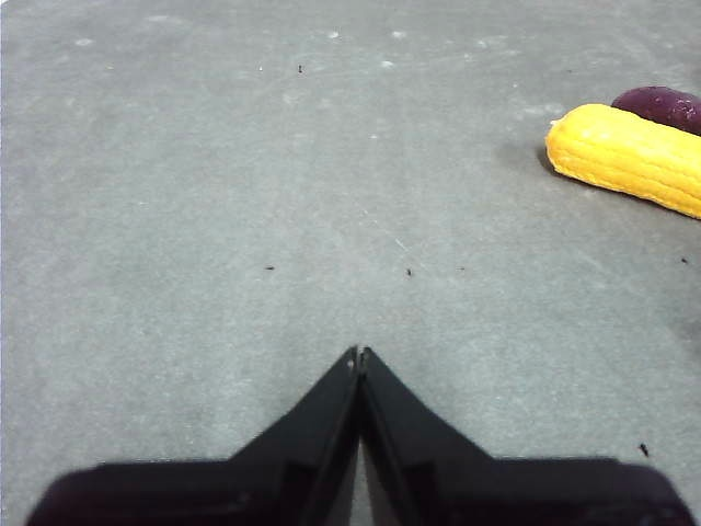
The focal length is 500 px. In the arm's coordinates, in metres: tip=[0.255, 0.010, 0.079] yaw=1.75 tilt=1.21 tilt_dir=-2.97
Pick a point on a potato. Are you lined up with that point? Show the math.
Potato: at (661, 104)
Going straight down, the gripper lands at: (356, 485)
Error right in the picture ≈ 0.194 m
Error up in the picture ≈ 0.223 m
Picture right, in the arm's axes = (cos(yaw), sin(yaw)) = (cos(1.75), sin(1.75)) = (-0.178, 0.984)
Picture up, in the arm's axes = (-sin(yaw), cos(yaw)) = (-0.984, -0.178)
Move = error right × picture right + error up × picture up = 0.194 × (-0.178, 0.984) + 0.223 × (-0.984, -0.178) = (-0.254, 0.151) m
Goal = tip + move = (0.255, 0.010) + (-0.254, 0.151) = (0.001, 0.161) m
Distance to move = √((-0.254)² + 0.151²) = 0.295 m
Lined up (within 0.02 m)? 0.295 ≥ 0.02, so no
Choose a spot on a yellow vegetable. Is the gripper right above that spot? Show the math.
Yellow vegetable: at (602, 145)
Going straight down, the gripper lands at: (356, 485)
Error right in the picture ≈ 0.142 m
Error up in the picture ≈ 0.180 m
Picture right, in the arm's axes = (cos(yaw), sin(yaw)) = (cos(1.75), sin(1.75)) = (-0.178, 0.984)
Picture up, in the arm's axes = (-sin(yaw), cos(yaw)) = (-0.984, -0.178)
Move = error right × picture right + error up × picture up = 0.142 × (-0.178, 0.984) + 0.180 × (-0.984, -0.178) = (-0.202, 0.108) m
Goal = tip + move = (0.255, 0.010) + (-0.202, 0.108) = (0.053, 0.118) m
Distance to move = √((-0.202)² + 0.108²) = 0.229 m
Lined up (within 0.02 m)? 0.229 ≥ 0.02, so no
